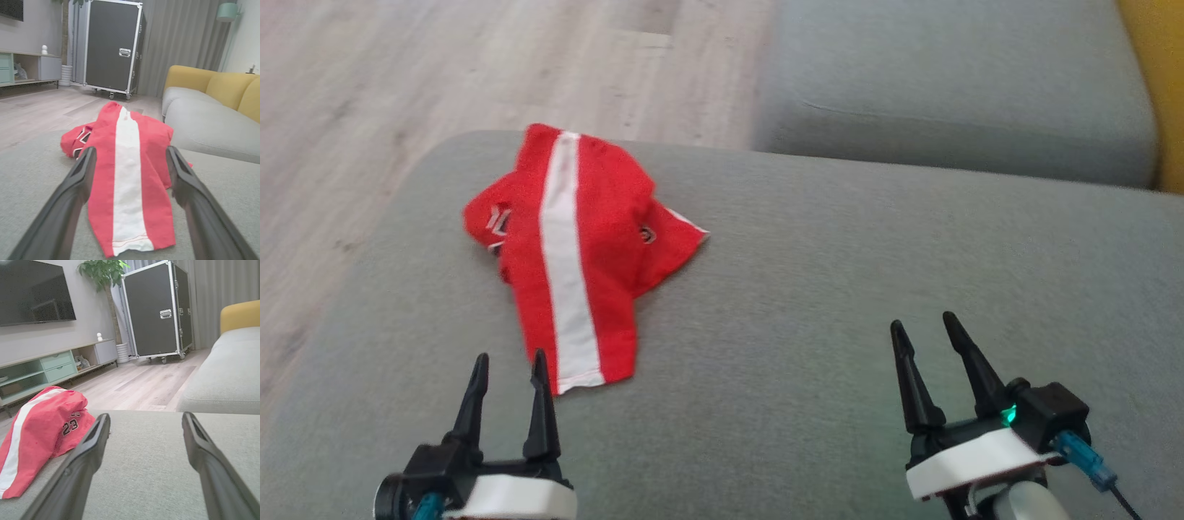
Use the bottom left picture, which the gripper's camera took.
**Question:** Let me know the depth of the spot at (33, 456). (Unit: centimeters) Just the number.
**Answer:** 32.0

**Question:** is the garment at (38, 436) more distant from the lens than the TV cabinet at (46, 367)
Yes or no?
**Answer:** No.

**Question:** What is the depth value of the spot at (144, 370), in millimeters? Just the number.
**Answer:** 2561

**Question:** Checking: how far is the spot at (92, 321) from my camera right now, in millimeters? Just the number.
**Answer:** 3192

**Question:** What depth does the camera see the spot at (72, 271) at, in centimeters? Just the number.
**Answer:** 285.2

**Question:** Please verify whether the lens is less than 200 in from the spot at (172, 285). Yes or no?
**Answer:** Yes.

